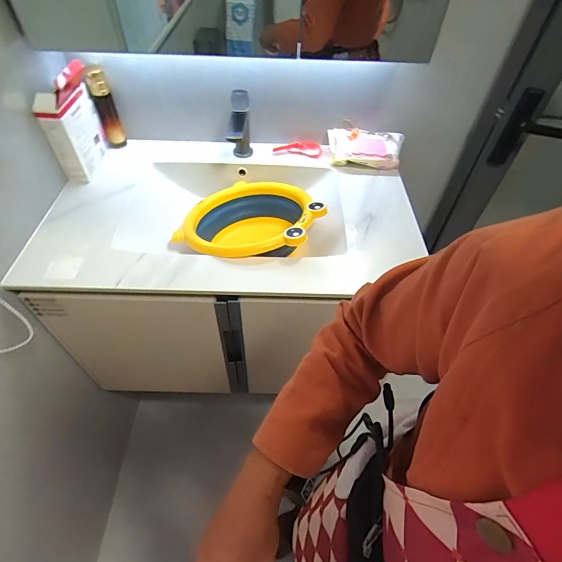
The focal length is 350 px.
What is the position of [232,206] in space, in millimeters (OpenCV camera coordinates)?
(-124, -195, 895)

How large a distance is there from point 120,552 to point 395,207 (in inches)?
50.02

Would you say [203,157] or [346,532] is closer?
[346,532]

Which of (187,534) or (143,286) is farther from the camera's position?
(187,534)

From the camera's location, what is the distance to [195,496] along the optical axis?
121.0 cm

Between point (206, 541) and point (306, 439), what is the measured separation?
123 millimetres

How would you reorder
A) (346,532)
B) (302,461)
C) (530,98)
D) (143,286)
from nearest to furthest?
(302,461)
(346,532)
(143,286)
(530,98)

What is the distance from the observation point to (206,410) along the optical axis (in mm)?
1312

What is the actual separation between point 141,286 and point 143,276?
23 mm

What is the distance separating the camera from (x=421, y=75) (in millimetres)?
729

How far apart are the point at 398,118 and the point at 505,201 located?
16.04 inches

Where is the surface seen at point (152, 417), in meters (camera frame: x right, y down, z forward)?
(-0.461, 0.486, 1.279)

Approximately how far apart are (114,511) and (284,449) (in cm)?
111.6

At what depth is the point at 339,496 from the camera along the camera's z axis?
1.589ft

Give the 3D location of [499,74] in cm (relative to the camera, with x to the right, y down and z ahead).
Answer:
(50.1, -47.7, 79.2)

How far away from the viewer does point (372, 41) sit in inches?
47.96

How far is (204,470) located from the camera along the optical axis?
1.248 meters

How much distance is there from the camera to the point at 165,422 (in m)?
1.277

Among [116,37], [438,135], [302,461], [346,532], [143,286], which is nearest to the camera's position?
[302,461]

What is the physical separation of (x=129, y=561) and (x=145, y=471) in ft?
0.778

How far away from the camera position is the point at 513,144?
86.7 centimetres

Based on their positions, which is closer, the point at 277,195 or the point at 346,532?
the point at 346,532

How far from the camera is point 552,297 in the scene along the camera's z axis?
0.473 ft
